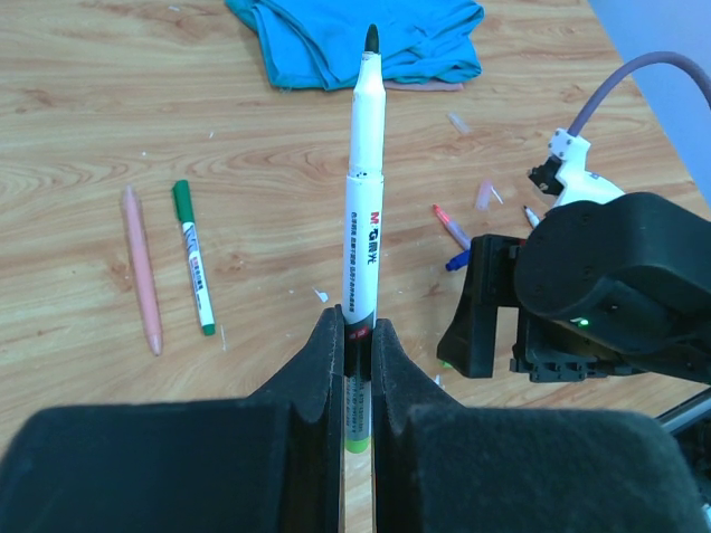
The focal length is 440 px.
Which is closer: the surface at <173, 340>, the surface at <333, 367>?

Looks like the surface at <333, 367>.

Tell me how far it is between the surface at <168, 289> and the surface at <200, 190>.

0.099 meters or so.

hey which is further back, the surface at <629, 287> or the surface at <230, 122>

The farther one is the surface at <230, 122>.

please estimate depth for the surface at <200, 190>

The camera is 0.402 meters from the surface at <200, 190>.

